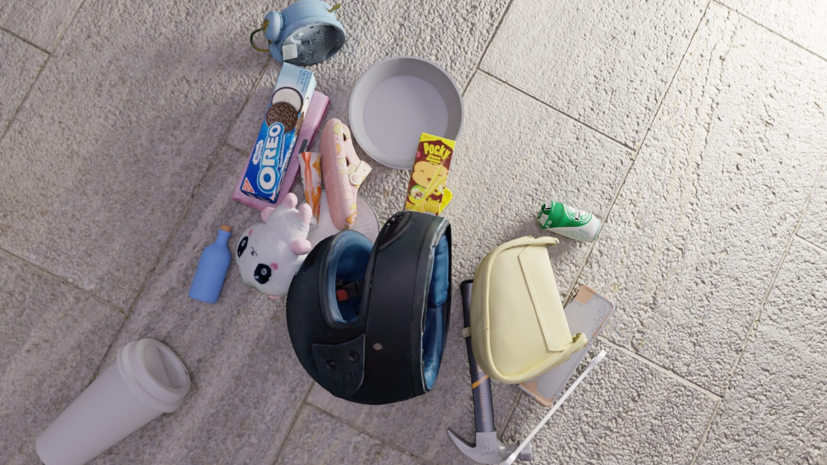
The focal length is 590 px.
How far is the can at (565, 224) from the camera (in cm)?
104.5
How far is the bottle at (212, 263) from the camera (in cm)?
100.0
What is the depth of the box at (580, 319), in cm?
101.8
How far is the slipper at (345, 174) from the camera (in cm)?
99.9
